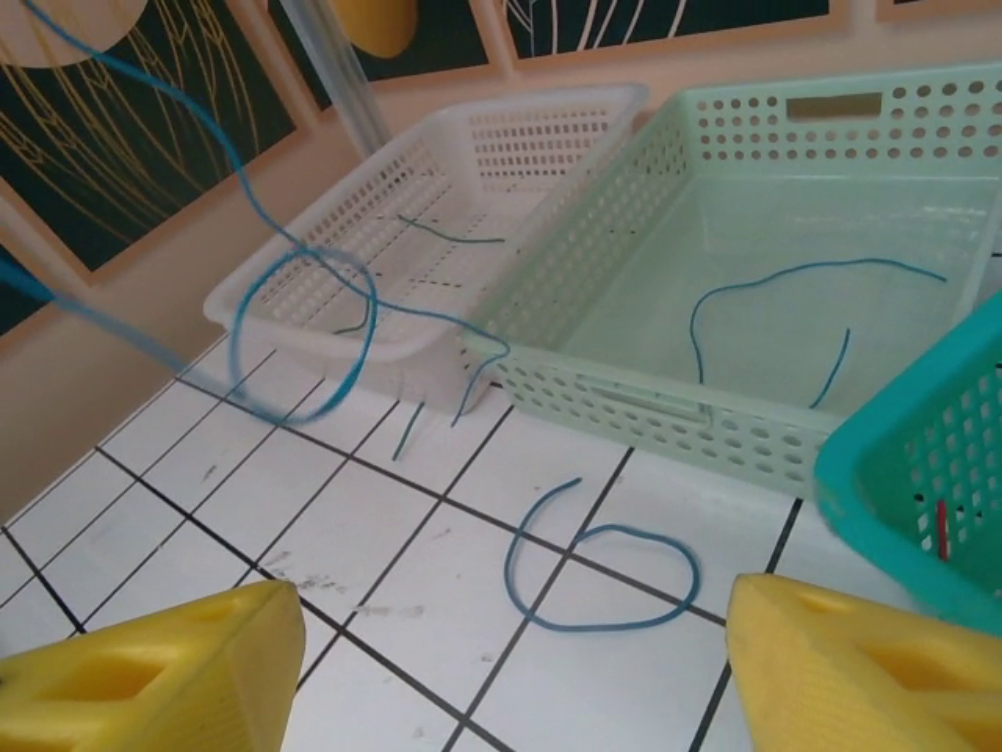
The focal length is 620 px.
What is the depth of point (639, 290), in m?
0.486
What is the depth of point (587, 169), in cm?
45.6
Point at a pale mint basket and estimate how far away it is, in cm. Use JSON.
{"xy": [749, 180], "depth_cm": 54.0}
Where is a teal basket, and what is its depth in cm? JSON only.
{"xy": [919, 453], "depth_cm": 23.0}
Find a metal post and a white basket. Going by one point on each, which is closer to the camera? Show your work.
Metal post: at (364, 121), depth ~ 84.3 cm
White basket: at (472, 171), depth ~ 67.5 cm
Compare the depths: 67.5 < 84.3
Closer to the camera: white basket
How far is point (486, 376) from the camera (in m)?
0.450
